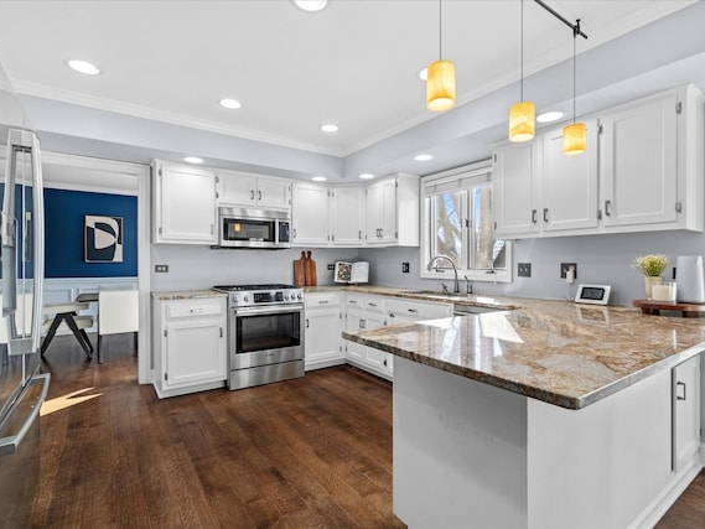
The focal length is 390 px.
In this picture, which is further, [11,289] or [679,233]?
[679,233]

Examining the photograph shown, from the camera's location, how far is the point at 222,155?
3.69 metres

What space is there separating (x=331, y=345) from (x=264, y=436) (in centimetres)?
171

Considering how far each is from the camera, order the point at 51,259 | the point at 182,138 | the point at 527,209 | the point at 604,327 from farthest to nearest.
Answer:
the point at 51,259 → the point at 182,138 → the point at 527,209 → the point at 604,327

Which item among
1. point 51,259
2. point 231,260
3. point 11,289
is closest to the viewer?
point 11,289

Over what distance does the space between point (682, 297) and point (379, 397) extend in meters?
2.30

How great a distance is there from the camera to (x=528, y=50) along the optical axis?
7.80ft

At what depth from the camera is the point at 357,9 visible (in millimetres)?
2025

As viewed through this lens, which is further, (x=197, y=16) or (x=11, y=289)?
(x=197, y=16)

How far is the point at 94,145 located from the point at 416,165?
2854mm

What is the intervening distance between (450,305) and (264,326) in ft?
6.14

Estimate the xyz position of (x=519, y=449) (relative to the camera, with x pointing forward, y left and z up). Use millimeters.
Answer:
(1166, -506, -558)

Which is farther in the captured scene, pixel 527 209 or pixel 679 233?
pixel 527 209

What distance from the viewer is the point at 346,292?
14.5ft

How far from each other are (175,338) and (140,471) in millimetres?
1393

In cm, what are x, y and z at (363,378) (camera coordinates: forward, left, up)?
(403, -12, -118)

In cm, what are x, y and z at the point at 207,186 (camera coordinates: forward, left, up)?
(391, 145, 78)

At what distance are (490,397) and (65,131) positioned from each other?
347cm

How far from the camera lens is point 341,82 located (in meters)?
2.83

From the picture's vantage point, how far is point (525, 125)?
1.68 m

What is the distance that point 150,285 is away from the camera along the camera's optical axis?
3.96 m

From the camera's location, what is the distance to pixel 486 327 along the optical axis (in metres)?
1.75

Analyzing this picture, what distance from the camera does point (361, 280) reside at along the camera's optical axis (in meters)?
5.01
